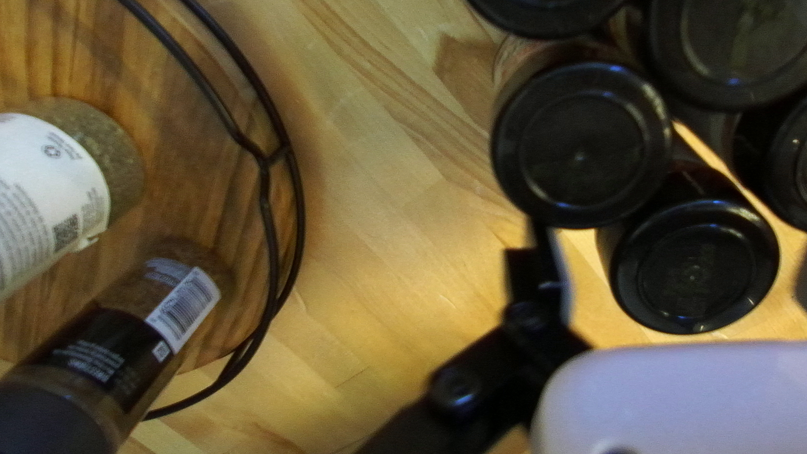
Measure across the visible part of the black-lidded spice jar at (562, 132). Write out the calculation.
Real size ≈ 4.2 cm
Opposite edges: (492, 131), (671, 135)
Size in the image = √((671 - 492)² + (135 - 131)²) = 179 px
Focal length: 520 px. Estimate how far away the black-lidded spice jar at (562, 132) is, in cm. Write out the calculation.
Distance = focal length · real size / size in the image = 520 · 4.2 / 179 = 12.2 cm
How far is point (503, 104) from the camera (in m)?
0.124
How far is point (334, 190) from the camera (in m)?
0.251
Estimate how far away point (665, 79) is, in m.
0.116
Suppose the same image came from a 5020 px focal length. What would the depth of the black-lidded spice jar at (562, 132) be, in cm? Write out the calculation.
Distance = focal length · real size / size in the image = 5020 · 4.2 / 179 = 117.8 cm
